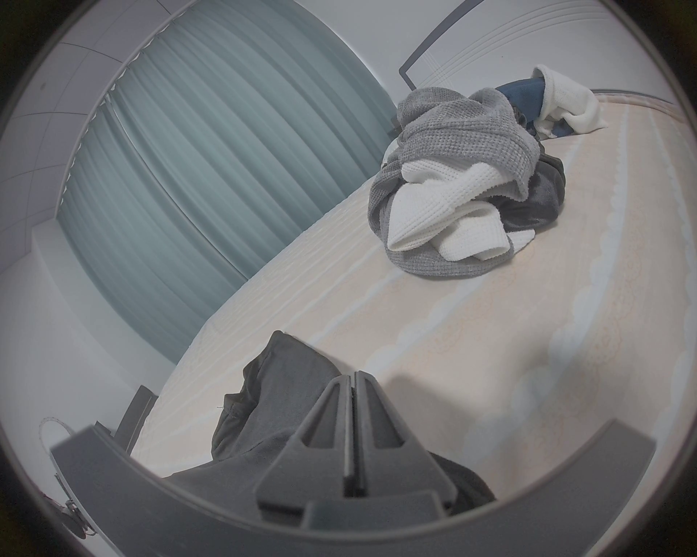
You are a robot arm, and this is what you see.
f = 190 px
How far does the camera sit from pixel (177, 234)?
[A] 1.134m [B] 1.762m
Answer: A
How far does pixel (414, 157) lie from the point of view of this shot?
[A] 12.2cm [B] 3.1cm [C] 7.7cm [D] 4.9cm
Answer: A
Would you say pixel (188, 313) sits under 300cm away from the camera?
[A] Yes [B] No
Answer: A
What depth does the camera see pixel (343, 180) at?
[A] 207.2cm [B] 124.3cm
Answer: B
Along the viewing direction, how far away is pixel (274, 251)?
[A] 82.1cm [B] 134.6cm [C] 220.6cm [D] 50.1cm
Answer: B
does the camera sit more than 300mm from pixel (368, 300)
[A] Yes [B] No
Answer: B
